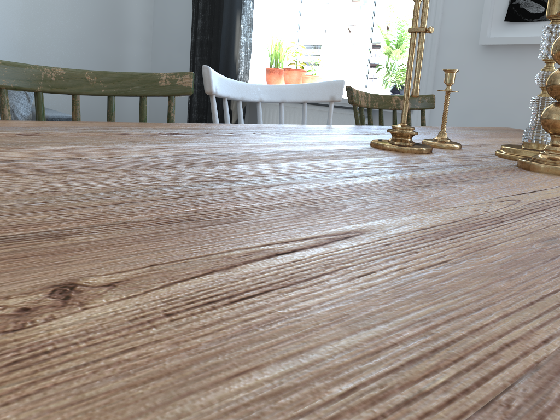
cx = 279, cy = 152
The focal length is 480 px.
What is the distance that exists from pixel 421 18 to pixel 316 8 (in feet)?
9.94

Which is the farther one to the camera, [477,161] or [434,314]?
[477,161]

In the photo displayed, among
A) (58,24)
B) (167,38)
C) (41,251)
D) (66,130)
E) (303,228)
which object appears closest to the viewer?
(41,251)

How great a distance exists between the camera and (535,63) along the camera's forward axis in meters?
2.08

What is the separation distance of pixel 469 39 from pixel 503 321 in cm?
233

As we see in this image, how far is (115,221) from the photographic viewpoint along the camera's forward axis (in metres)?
0.32

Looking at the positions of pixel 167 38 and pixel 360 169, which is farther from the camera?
pixel 167 38

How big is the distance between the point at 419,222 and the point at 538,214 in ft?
0.46

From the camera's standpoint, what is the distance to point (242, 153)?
68 cm

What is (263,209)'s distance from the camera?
0.38 metres

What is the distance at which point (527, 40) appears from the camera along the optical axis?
2072mm

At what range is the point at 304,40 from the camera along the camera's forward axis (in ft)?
12.7

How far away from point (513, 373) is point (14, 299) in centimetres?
20

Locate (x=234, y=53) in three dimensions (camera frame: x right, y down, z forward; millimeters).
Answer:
(-338, -730, 3560)

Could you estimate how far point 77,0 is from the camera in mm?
4324

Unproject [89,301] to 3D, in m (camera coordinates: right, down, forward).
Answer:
(-0.08, 0.06, 0.20)

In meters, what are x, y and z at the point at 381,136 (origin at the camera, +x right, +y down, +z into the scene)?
(0.23, -0.04, 1.11)

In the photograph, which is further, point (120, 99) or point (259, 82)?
point (120, 99)

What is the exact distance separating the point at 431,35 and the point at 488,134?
1079 millimetres

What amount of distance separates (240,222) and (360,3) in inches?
131

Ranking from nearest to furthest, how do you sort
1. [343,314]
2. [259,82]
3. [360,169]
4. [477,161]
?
[343,314]
[360,169]
[477,161]
[259,82]

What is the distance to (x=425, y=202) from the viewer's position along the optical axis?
457 mm

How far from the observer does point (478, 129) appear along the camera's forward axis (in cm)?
166
